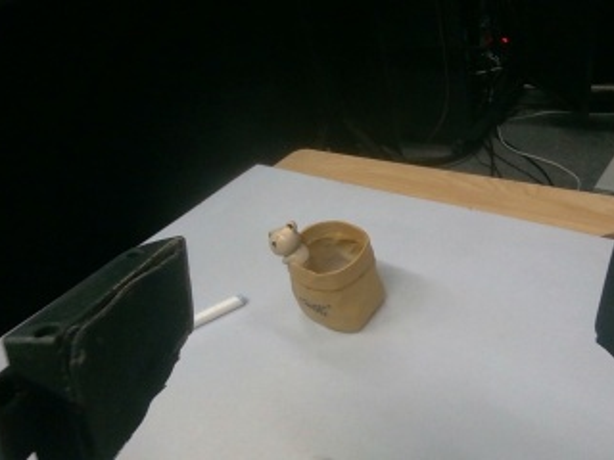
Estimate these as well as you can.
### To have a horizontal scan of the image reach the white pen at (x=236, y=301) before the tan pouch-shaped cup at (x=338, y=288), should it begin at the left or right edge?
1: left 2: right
1: left

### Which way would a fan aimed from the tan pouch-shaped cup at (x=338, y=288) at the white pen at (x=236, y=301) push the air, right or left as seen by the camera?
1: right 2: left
2: left

